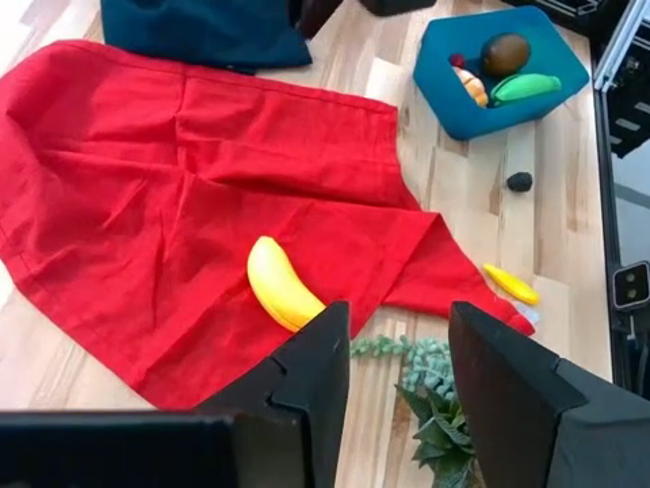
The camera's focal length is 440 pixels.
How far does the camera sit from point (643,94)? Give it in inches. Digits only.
26.8
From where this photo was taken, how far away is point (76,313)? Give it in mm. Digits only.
351
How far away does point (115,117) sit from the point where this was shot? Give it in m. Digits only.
0.421
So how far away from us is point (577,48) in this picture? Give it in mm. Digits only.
623
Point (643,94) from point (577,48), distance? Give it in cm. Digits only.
17.0
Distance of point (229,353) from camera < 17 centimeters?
no
